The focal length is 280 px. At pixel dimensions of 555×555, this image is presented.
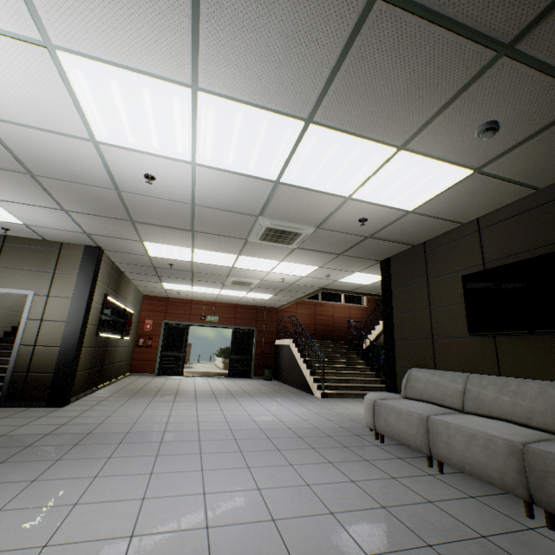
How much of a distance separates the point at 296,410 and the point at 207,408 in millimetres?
1935

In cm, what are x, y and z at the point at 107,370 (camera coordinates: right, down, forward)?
(-493, 271, 807)

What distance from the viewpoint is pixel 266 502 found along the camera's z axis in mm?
2391

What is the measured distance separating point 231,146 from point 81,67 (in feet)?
4.29

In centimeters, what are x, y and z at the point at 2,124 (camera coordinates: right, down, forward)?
(-273, -152, 275)

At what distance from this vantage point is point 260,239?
16.9ft

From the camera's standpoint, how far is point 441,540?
2012 millimetres

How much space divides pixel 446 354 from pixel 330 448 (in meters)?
2.26

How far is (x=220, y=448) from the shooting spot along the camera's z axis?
3604mm

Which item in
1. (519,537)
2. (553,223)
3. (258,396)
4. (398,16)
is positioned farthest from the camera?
(258,396)

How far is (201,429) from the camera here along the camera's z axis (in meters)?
4.38

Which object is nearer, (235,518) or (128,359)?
(235,518)

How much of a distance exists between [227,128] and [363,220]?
8.13 feet

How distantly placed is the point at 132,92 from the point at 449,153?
9.91ft

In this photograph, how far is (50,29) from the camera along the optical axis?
1.88m

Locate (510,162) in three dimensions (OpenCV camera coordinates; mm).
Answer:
(2430, -1199, 2896)

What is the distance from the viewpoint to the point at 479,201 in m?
3.63

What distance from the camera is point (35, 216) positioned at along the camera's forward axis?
189 inches

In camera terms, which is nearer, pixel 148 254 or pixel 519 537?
pixel 519 537

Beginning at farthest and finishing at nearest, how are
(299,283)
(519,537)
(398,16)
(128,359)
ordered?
(128,359)
(299,283)
(519,537)
(398,16)

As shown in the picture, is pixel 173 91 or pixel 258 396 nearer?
pixel 173 91

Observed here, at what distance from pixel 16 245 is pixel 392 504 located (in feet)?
25.2

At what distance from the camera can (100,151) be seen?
10.1ft
